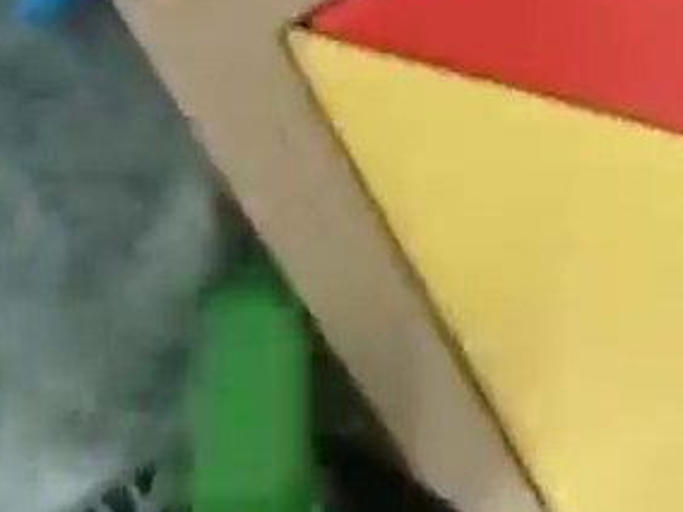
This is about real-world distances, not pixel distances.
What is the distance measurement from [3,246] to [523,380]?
5.1cm

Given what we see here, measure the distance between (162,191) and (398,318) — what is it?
25 mm

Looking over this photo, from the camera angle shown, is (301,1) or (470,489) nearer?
(301,1)

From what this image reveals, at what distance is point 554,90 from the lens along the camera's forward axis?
3.64 inches

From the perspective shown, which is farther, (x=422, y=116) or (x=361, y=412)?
(x=361, y=412)

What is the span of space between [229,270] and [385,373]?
0.02 metres

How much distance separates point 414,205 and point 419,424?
0.02m

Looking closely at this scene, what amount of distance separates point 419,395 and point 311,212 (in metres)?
0.02

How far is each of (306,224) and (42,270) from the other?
0.087ft

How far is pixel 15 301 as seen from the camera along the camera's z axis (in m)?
0.10

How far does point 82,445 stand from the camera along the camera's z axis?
0.368ft

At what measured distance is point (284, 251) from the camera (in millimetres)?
99

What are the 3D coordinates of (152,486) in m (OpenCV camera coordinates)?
(-0.019, 0.024, 0.110)

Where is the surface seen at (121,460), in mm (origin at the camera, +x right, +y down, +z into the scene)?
(-23, 22, 113)

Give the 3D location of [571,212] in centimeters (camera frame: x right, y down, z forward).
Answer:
(2.0, -0.4, 9.7)

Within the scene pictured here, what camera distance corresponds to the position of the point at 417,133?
0.09m

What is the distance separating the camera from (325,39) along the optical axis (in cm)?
8.9

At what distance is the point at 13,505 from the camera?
0.12 meters

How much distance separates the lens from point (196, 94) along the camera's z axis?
0.298 feet

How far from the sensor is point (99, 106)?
97mm
